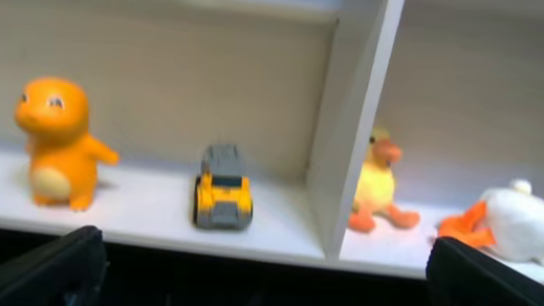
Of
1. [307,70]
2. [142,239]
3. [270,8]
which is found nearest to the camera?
[142,239]

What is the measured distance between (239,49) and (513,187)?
364 millimetres

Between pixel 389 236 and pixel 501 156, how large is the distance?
0.202 meters

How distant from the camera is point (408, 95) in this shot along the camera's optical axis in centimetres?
43.8

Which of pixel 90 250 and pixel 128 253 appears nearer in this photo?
pixel 90 250

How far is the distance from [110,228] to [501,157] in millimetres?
487

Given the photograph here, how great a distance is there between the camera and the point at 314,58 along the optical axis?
17.73 inches

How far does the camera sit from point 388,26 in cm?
28.0

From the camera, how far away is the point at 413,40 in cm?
40.2

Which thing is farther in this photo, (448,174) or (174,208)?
(448,174)

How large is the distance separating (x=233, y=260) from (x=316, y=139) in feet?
0.648

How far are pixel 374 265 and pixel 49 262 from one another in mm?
327

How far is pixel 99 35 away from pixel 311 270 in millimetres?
423

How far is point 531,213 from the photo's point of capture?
0.367 m

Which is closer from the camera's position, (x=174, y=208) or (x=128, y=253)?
(x=174, y=208)

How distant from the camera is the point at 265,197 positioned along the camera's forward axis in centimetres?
44.3

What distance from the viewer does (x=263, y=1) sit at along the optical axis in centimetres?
42.1

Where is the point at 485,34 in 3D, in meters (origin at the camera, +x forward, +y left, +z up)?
(0.399, -0.243, 0.136)

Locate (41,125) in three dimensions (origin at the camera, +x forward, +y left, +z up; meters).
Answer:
(0.298, 0.213, 0.026)

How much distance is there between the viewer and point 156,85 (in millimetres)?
461

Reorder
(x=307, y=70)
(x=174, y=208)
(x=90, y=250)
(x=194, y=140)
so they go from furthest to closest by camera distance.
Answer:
(x=194, y=140), (x=307, y=70), (x=174, y=208), (x=90, y=250)

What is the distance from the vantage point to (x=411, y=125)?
17.89 inches

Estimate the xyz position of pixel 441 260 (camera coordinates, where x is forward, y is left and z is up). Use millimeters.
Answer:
(93, -45, -28)
